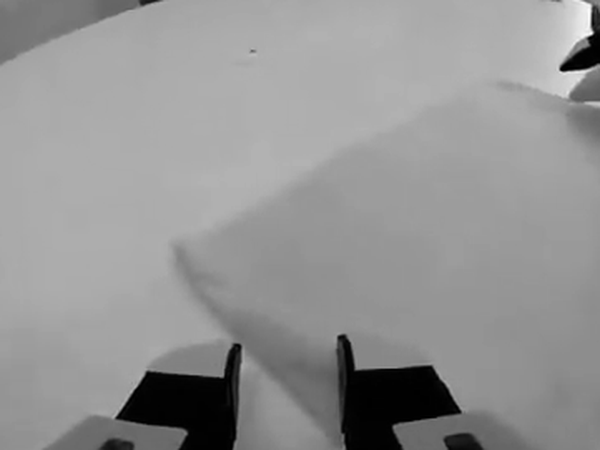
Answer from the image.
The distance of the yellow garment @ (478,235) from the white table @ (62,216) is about 26.6 centimetres.
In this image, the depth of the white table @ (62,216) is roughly 20.5 centimetres.
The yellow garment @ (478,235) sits 18.2 centimetres from the camera.
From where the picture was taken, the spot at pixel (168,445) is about 5.9 centimetres away.
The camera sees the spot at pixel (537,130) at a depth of 25.1 centimetres.
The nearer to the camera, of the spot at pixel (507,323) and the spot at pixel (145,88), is the spot at pixel (507,323).
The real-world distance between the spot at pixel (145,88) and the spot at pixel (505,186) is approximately 35.5 centimetres.
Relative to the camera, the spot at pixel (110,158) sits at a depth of 24.8 centimetres.
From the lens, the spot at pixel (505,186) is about 20.7 centimetres away.
